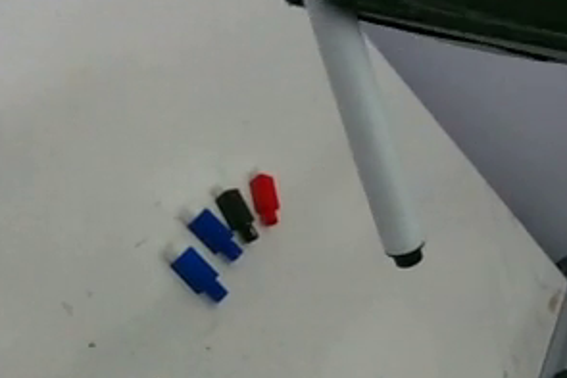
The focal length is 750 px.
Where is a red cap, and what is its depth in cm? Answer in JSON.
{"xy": [266, 200], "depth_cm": 47.1}
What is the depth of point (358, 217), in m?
0.547
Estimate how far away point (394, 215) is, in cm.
16.3
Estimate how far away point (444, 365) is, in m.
0.529
